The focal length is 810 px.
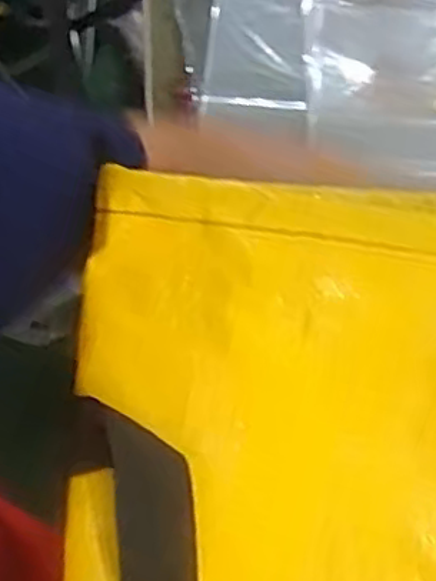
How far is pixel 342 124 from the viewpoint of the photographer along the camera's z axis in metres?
0.645

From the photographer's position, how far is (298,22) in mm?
714

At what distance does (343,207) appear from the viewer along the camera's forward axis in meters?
0.357

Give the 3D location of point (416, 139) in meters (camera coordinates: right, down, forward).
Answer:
(0.157, -0.120, 0.628)

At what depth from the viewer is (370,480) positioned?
347 mm

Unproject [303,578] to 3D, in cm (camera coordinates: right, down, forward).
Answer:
(3.6, 11.9, 33.5)

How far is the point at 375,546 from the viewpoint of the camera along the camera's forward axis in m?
0.345

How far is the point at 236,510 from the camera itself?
330 millimetres

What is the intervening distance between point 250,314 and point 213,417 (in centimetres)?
4.6

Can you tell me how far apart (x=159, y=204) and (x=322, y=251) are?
7.3cm

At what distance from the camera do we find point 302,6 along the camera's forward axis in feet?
2.362

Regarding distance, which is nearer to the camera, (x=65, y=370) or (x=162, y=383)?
(x=162, y=383)

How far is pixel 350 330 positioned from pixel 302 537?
0.293ft

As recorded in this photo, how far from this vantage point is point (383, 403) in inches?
13.81

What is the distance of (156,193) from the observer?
331 millimetres

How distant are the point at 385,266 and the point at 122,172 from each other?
12.1 centimetres

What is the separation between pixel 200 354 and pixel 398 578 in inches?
5.10

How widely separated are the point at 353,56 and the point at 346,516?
0.457 meters

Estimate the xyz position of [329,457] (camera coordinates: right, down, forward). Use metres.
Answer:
(0.047, 0.071, 0.342)
